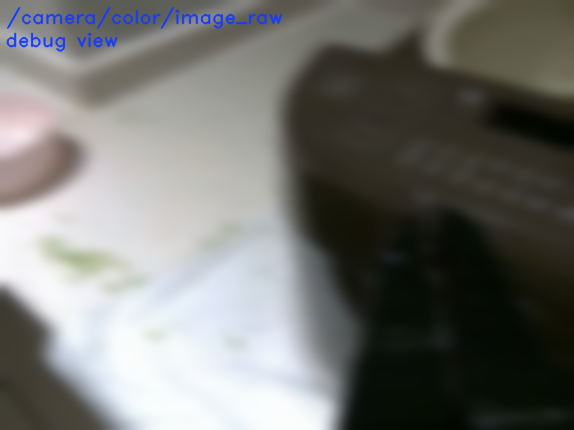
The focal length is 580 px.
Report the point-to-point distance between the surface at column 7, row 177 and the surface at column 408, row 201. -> approx 43.6 centimetres
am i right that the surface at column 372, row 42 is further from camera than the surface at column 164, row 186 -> Yep.
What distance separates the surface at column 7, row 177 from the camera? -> The depth is 52.9 centimetres.
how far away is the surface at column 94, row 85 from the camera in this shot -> About 65.5 centimetres.
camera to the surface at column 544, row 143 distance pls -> I'd estimate 19.1 centimetres.
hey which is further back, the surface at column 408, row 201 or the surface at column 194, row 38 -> That's the surface at column 194, row 38.
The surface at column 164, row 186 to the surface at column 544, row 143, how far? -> Around 40.2 centimetres.
